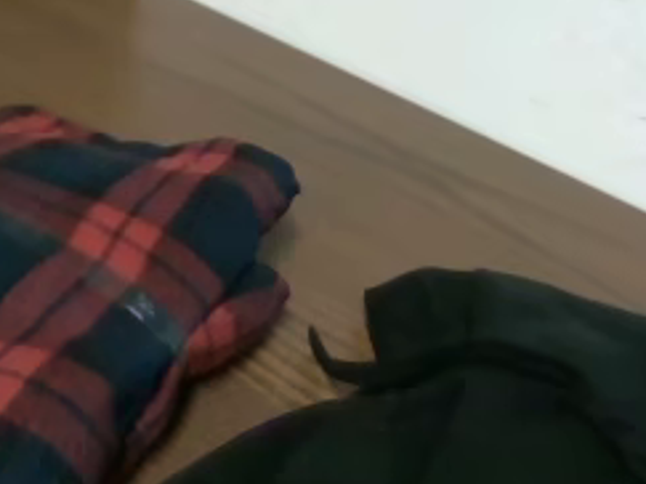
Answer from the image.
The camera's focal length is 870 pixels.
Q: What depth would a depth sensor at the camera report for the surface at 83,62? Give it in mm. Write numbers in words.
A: Five hundred seventy-eight millimetres.
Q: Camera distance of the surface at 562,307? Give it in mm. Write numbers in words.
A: Three hundred ninety-five millimetres.
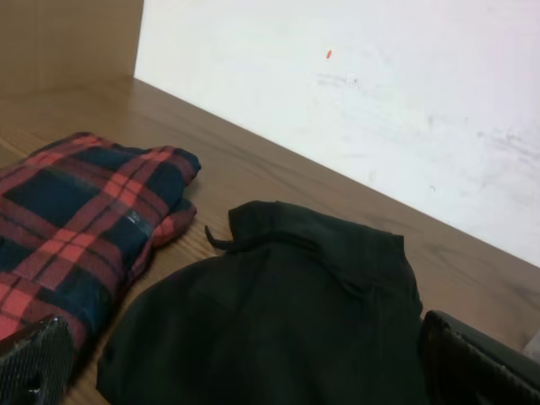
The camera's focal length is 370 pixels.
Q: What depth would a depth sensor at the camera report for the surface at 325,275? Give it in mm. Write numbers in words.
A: Three hundred seventeen millimetres.
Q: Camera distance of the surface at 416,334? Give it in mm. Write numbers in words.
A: Two hundred ninety-two millimetres.
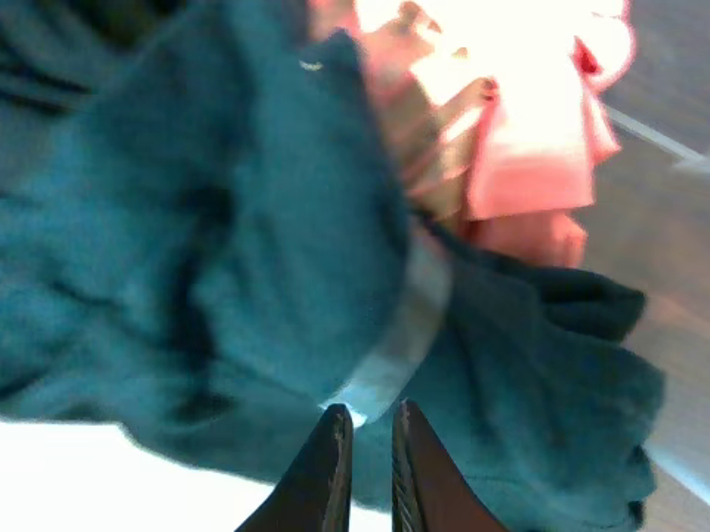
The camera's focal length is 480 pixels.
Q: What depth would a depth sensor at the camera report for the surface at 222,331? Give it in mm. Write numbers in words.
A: One hundred twenty-four millimetres.
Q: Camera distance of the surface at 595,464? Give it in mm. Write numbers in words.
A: One hundred eighteen millimetres.
